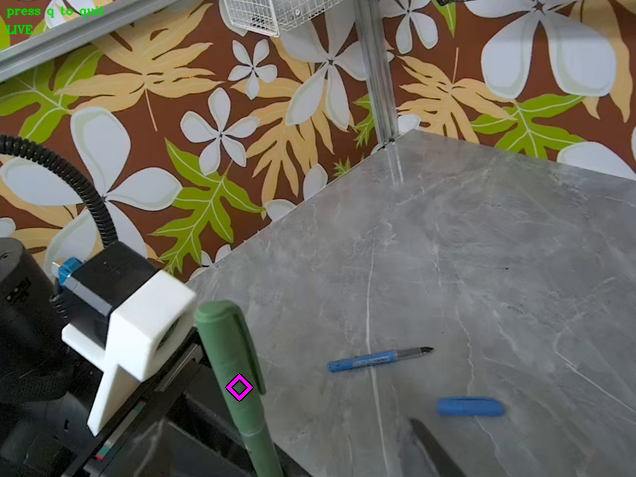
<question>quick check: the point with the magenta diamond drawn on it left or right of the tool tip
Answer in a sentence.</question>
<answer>Horizontally, the point with the magenta diamond drawn on it is offset from the gripper to the left.</answer>
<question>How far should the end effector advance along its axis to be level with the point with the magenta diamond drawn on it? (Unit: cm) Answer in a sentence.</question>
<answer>Counting only the direction the gripper points, the point with the magenta diamond drawn on it is ahead of the jaw tips by 3.5 centimeters.</answer>
